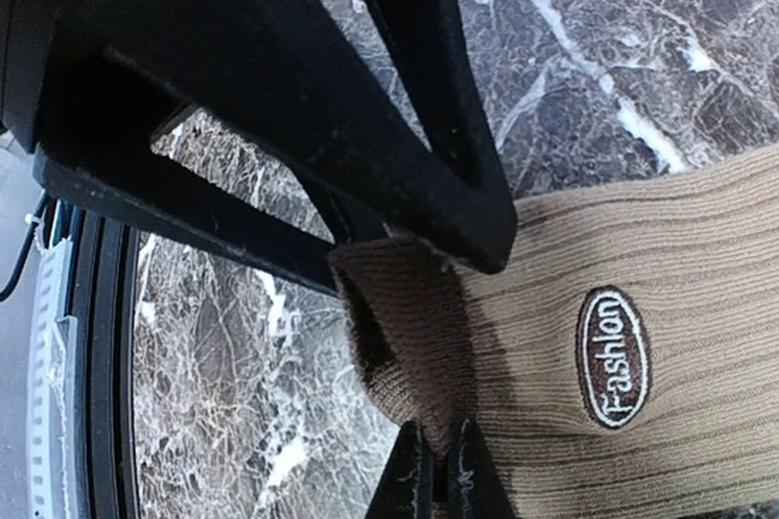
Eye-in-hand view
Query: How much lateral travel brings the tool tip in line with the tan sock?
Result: 4.7 cm to the right
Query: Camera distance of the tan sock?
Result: 8.2 cm
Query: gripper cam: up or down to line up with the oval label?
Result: up
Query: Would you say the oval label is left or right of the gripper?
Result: right
